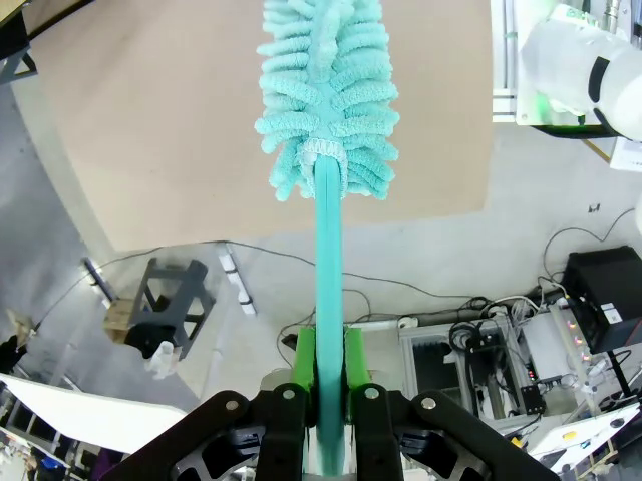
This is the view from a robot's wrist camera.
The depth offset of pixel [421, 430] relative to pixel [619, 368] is -5.1 ft.
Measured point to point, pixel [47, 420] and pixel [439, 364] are 7.0 ft apart.
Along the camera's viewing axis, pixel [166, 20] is 1.1 ft out.
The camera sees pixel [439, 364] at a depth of 5.7 ft.
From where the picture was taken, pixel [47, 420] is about 4.5 ft away.
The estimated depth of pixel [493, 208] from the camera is 4.8 ft.
